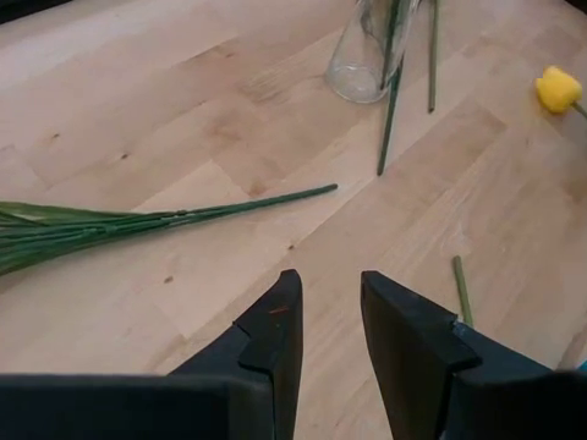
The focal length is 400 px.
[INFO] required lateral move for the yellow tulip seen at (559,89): right
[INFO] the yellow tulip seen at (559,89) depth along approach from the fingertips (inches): 12.7
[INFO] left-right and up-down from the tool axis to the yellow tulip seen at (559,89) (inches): 10.2 to the right, 1.9 up
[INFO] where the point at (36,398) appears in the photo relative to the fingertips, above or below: below
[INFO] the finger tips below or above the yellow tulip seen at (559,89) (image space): below
